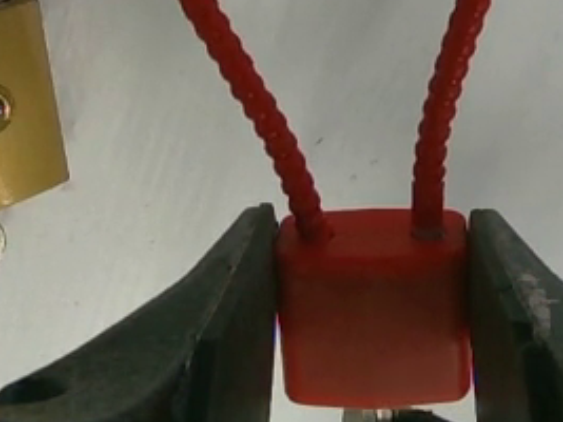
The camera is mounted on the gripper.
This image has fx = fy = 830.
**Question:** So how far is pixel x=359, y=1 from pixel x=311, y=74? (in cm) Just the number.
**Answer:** 2.4

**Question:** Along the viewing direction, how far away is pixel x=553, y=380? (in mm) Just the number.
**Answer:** 76

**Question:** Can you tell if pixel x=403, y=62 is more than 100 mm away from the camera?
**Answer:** yes

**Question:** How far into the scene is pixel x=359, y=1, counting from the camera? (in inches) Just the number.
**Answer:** 8.5

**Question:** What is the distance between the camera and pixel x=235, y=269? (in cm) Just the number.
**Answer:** 11.5

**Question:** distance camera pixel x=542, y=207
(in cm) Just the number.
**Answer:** 30.7

